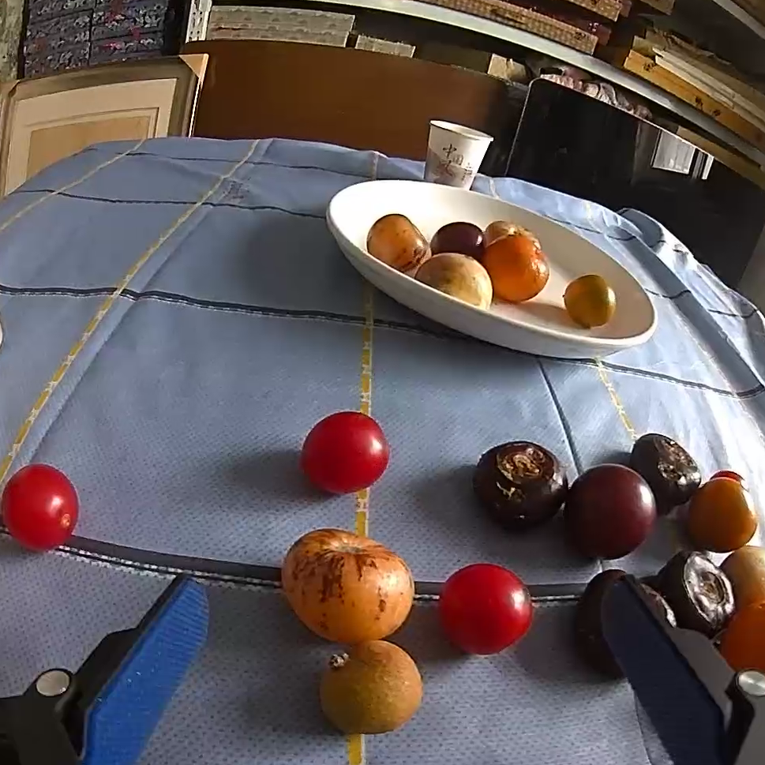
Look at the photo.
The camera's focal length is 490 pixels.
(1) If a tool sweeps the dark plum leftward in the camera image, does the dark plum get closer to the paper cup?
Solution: Yes.
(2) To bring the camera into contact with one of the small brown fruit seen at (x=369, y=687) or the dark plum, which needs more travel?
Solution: The dark plum.
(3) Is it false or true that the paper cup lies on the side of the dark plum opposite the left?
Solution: False.
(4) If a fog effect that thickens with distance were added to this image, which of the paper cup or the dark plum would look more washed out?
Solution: The paper cup.
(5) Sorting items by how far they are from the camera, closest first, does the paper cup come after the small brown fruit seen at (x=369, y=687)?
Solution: Yes.
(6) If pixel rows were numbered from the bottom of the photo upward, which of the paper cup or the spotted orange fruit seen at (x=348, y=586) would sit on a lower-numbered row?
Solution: The spotted orange fruit.
